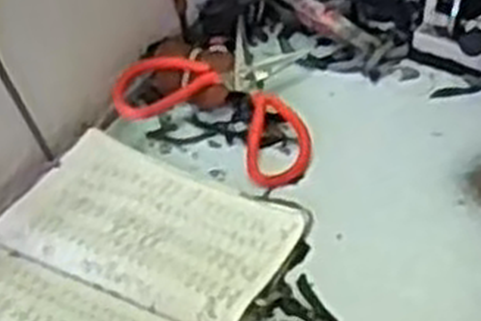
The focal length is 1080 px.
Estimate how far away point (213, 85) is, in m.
0.916
